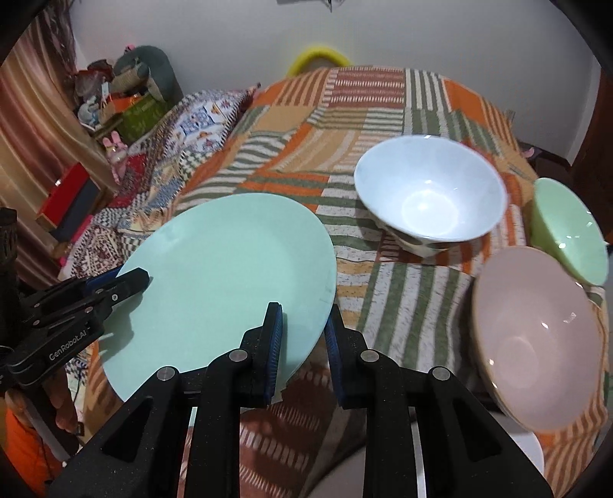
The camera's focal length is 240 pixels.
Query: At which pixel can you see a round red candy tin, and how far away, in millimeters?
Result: I'd need a view that shows the round red candy tin, and this one doesn't.
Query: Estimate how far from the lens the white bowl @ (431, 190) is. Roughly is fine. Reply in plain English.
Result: From where the picture was taken, the white bowl @ (431, 190) is about 219 mm away.
